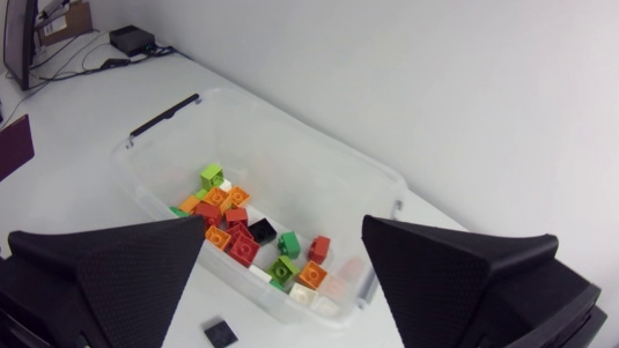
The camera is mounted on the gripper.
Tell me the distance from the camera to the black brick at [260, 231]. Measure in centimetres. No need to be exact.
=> 37
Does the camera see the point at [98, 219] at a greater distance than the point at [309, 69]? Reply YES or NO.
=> NO
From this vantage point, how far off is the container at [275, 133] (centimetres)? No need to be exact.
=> 33
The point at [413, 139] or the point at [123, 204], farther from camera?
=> point at [413, 139]
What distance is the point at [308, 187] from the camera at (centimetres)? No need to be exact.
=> 35
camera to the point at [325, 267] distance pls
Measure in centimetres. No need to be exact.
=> 37
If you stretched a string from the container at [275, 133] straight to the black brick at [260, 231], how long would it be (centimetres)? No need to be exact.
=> 15
